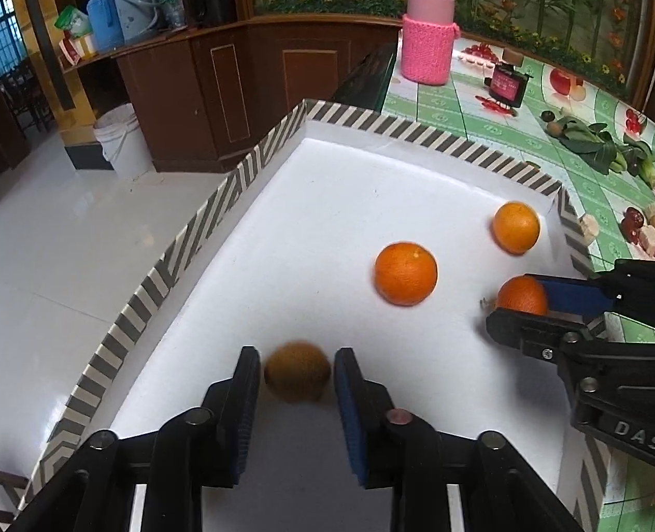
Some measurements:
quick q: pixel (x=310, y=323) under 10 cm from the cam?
No.
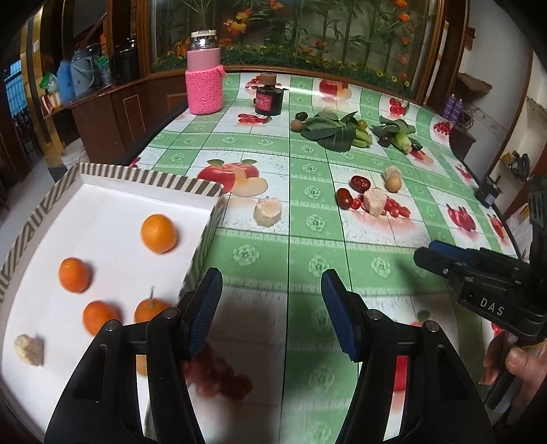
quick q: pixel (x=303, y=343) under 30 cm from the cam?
Yes.
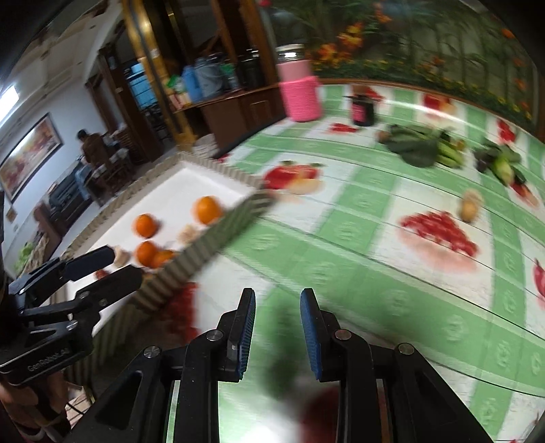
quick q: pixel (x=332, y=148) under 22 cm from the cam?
No.
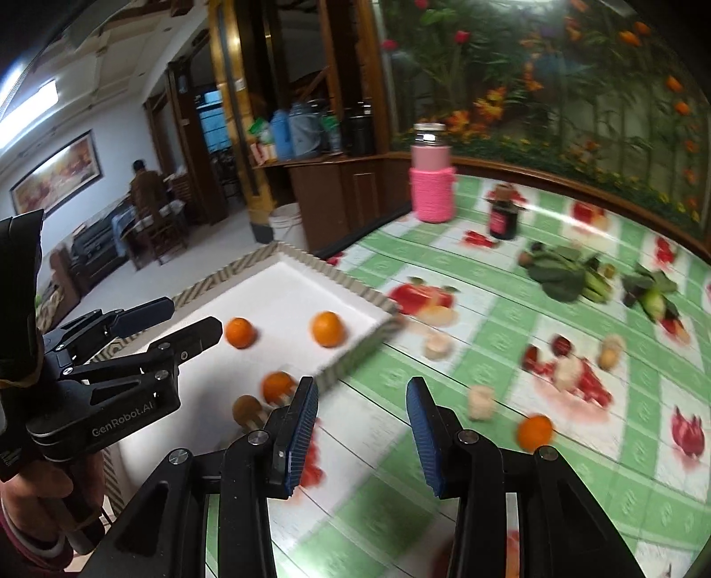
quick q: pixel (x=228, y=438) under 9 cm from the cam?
No.
